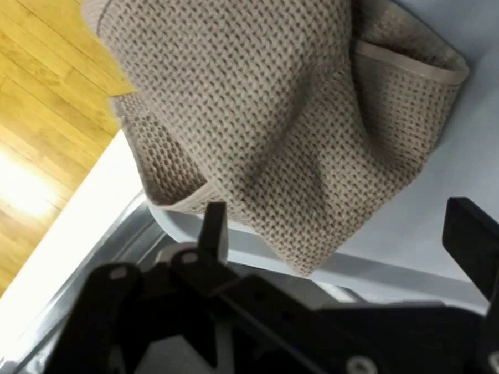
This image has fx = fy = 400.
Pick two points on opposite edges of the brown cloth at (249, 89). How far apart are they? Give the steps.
Physical size: about 21.1 cm
Edge pixels: (83, 10), (420, 170)
Size in pixels = sqrt((420 - 83)^2 + (170 - 10)^2) = 373 px
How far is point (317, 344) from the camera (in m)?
0.07
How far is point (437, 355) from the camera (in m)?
0.08
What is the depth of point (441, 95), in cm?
22.3
